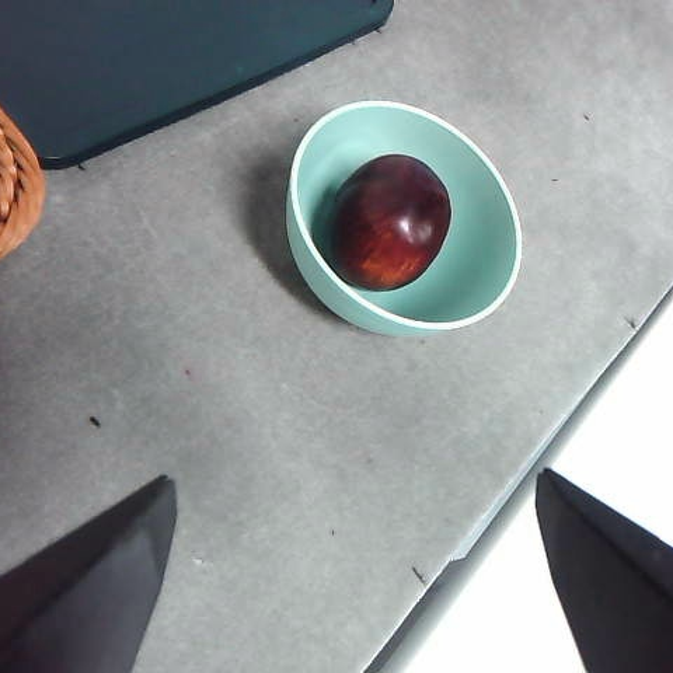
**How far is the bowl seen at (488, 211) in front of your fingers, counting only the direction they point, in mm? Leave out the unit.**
233

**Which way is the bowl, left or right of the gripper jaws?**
right

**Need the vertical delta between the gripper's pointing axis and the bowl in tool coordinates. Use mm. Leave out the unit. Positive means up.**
16

